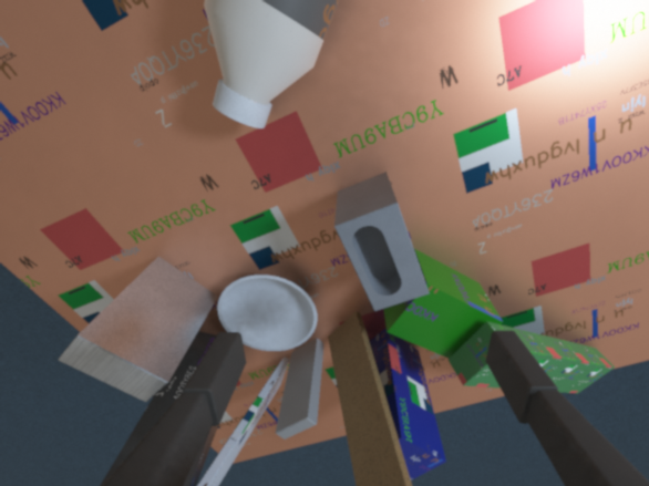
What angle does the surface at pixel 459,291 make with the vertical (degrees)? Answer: 0
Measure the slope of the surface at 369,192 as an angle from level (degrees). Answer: 90
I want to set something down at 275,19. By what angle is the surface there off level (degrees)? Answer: 18
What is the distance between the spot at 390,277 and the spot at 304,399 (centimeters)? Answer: 12.7
